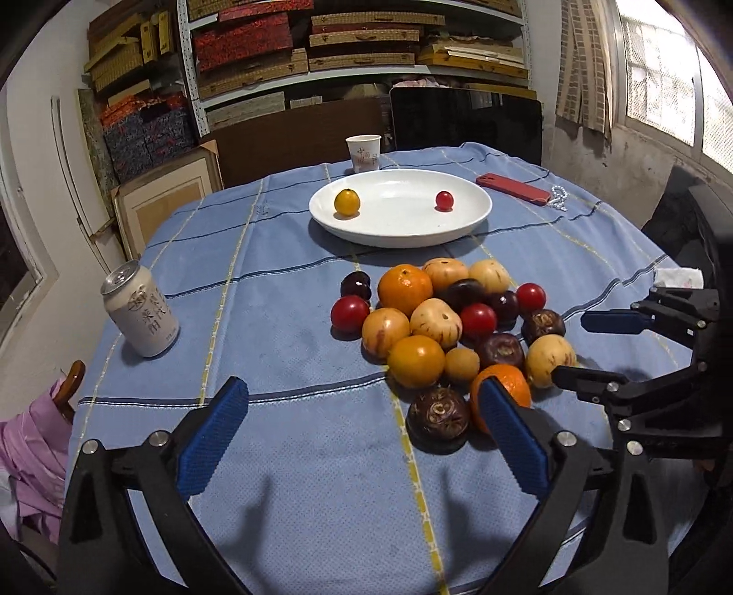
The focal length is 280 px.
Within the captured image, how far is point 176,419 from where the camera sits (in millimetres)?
184

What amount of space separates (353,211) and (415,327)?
0.230m

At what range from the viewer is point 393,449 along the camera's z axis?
0.163 m

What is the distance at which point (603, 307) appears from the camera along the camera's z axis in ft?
0.731

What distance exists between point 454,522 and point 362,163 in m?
0.582

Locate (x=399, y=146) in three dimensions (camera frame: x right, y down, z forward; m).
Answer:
(0.182, -0.763, 1.231)

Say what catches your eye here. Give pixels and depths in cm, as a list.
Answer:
- blue-clothed table (284, 320): 26.0 cm
- can (139, 315): 20.5 cm

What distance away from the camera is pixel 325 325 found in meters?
0.252

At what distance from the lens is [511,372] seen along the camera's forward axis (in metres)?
0.151

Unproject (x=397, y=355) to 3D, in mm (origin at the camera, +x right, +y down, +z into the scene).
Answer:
(23, 36, 184)

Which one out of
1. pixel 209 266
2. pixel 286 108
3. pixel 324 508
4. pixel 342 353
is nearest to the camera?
pixel 324 508

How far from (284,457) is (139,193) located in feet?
4.928

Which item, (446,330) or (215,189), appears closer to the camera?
(446,330)

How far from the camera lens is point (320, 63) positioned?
37.71 inches

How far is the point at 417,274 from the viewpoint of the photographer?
23.3 centimetres

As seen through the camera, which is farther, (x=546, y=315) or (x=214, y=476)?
(x=546, y=315)

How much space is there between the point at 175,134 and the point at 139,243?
0.593m

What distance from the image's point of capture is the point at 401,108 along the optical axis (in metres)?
1.099
